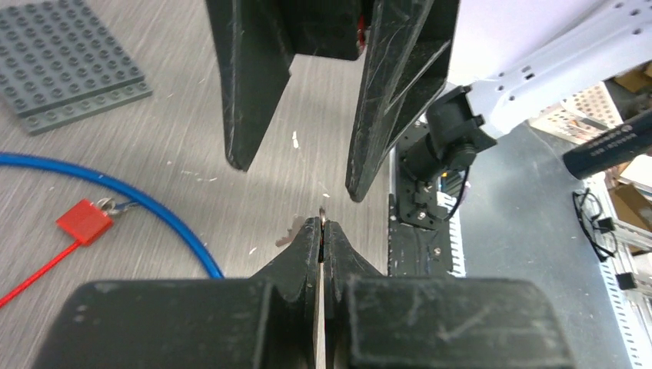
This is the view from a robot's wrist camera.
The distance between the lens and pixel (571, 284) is 56.8 cm.
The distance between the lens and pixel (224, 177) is 39.5 cm.
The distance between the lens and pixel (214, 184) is 38.6 cm.
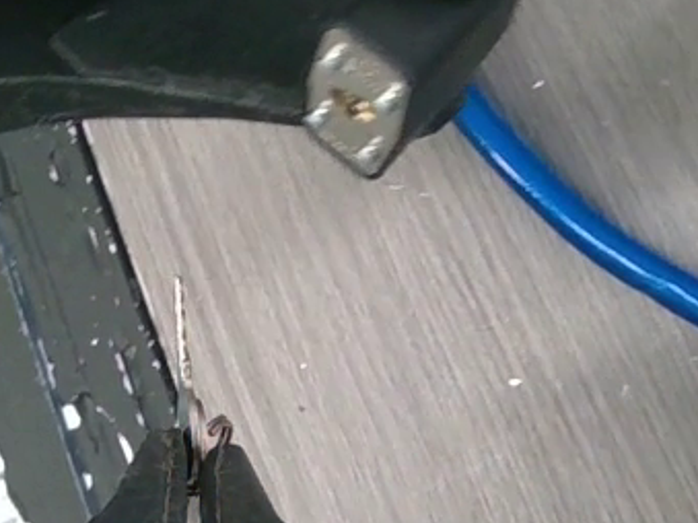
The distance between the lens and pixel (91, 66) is 16.3 cm.
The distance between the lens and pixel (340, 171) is 32.8 cm.
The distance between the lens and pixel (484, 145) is 29.4 cm.
